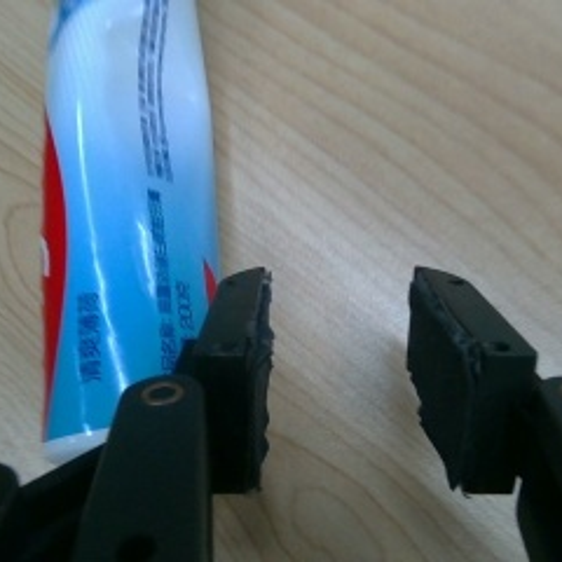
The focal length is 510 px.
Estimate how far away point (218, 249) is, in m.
0.14
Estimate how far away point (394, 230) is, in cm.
14.1
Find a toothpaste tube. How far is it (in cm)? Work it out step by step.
Position in the image: (129, 228)
Edges: (43, 230), (216, 230)
Span in the image = 216 - 43 = 173 px
True span ≈ 4.1 cm
Distance from the camera = focal length × true span / span in the image = 510 × 4.1 / 173 = 12.1 cm
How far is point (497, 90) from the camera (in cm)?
15.3
